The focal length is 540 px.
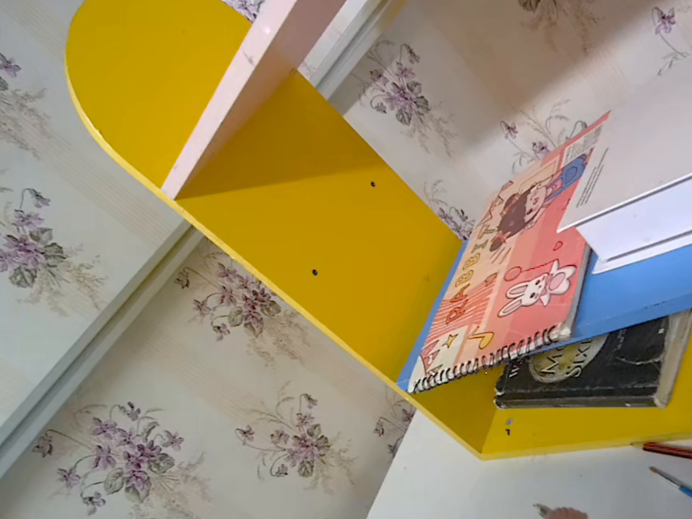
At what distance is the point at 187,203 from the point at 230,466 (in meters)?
0.363

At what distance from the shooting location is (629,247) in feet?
1.144

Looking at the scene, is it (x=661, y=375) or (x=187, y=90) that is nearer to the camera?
(x=661, y=375)

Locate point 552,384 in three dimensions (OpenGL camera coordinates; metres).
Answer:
(0.213, -0.120, -0.516)

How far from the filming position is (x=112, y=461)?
66.7 centimetres

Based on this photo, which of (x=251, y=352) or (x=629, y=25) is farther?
(x=251, y=352)

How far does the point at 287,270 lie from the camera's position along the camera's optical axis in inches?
20.75

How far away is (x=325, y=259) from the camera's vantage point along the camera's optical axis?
0.552 metres

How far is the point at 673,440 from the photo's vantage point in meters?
0.382

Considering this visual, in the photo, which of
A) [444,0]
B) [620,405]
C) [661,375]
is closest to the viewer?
[661,375]

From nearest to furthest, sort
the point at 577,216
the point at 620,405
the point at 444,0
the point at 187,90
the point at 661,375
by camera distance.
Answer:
the point at 577,216 < the point at 661,375 < the point at 620,405 < the point at 187,90 < the point at 444,0

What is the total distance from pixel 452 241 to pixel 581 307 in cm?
28.5

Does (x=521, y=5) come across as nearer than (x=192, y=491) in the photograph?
Yes

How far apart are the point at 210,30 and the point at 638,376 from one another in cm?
49.1

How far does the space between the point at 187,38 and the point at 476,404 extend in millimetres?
443

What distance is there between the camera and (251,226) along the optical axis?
1.714ft

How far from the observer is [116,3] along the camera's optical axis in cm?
52.7

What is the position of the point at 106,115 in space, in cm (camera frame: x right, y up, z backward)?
(-18.2, 10.2, -49.3)

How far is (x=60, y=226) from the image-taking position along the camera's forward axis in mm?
712

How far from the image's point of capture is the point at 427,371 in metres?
0.482

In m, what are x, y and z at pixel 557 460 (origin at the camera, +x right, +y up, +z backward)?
(0.206, -0.183, -0.479)

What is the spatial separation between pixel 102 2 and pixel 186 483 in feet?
1.580

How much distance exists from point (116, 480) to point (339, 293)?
13.63 inches
